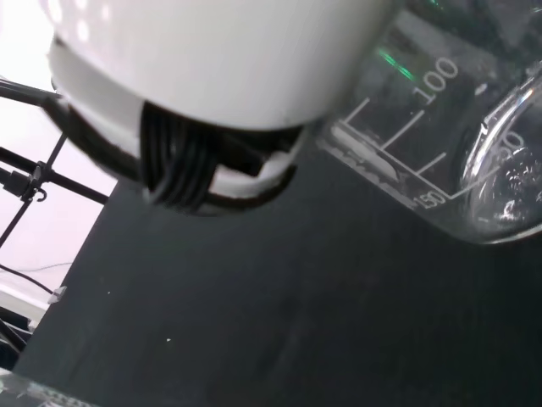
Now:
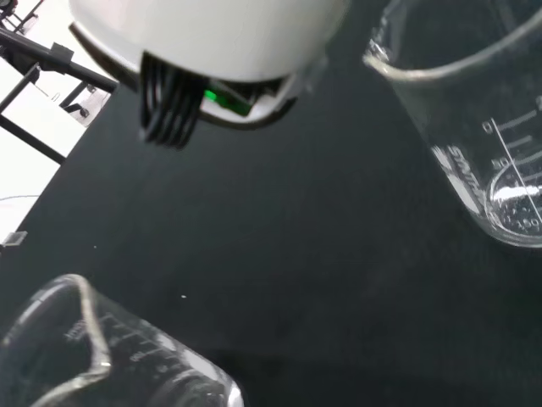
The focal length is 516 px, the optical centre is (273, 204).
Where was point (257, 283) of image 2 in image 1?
[239, 311]
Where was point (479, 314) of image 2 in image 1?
[514, 318]
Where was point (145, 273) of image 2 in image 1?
[142, 315]
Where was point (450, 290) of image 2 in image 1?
[468, 284]
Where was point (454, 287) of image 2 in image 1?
[473, 278]
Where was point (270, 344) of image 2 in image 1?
[245, 395]
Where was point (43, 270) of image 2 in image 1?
[70, 325]
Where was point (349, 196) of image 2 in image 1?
[339, 176]
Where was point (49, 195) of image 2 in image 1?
[87, 244]
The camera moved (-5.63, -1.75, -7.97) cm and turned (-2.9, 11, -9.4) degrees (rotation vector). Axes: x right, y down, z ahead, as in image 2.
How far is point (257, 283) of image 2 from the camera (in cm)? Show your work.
Match in image 1: (239, 311)
Lens distortion: small
Corrected for the turn = (239, 311) rotated by (2.9, -11, 9.4) degrees = (123, 272)
Disparity in x = 123 - 257 = -134 px
Pixels from centre = 123 - 273 = -150 px
Depth = (focal length × move right - pixels from centre × move ahead) / disparity = (516 × (-5.63) - (-150) × (-7.97)) / (-134) = (-2905.08 - 1195.5) / (-134) = -4100.58 / (-134) = 30.6 cm
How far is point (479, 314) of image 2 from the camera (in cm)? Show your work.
Match in image 1: (514, 318)
Lens distortion: small
Corrected for the turn = (514, 318) rotated by (2.9, -11, 9.4) degrees = (383, 312)
Disparity in x = 383 - 479 = -96 px
Pixels from centre = 383 - 273 = 110 px
Depth = (focal length × move right - pixels from centre × move ahead) / disparity = (516 × (-5.63) - 110 × (-7.97)) / (-96) = (-2905.08 - (-876.7)) / (-96) = -2028.38 / (-96) = 21.1 cm
